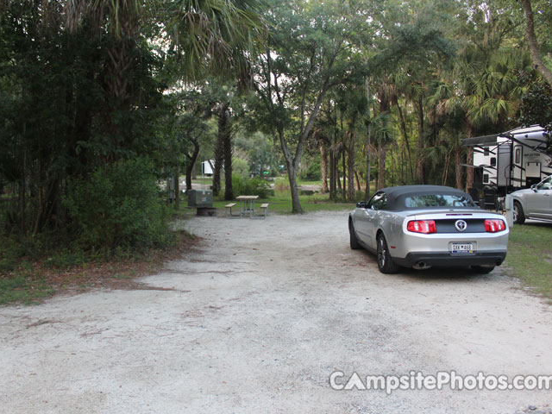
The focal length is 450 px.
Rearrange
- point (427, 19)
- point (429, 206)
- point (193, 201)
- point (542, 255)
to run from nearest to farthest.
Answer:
point (429, 206), point (542, 255), point (427, 19), point (193, 201)

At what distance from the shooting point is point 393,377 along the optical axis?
3.76 m

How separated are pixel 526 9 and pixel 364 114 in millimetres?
16116

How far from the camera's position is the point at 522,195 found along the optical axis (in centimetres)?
1482

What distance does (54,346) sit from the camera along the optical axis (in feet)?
14.7

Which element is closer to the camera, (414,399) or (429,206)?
(414,399)

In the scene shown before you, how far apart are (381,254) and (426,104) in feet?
69.1

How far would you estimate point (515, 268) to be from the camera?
8.20 metres

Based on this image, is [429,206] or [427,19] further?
[427,19]

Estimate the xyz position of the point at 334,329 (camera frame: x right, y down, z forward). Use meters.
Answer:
(0.64, 1.35, 5.01)

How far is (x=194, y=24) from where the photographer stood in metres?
7.92

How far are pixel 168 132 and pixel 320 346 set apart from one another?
808 cm

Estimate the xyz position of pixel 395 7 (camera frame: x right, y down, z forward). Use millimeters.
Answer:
(4620, -7728, 17539)

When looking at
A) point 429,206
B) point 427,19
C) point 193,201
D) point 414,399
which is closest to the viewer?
point 414,399

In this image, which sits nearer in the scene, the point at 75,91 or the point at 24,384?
the point at 24,384

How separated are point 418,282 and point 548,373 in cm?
341

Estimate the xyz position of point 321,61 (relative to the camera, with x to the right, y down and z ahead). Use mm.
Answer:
(1897, -6099, 18950)

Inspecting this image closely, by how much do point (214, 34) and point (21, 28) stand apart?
13.6 ft

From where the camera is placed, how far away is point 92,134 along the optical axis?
9.03 metres

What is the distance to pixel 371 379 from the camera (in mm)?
3721

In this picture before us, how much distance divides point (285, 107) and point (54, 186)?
43.0ft

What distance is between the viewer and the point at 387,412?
321 cm

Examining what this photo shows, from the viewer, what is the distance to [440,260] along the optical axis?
6.95 meters
